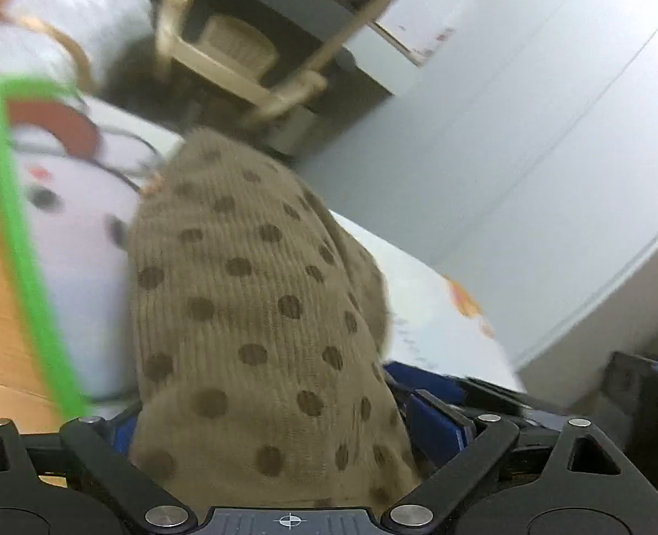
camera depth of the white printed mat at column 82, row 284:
17.7 centimeters
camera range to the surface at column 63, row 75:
33.6 centimeters
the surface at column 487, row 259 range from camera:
100.2 centimeters
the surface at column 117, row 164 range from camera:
24.4 centimeters
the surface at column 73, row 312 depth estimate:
16.4 centimeters
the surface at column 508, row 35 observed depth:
116.0 centimeters
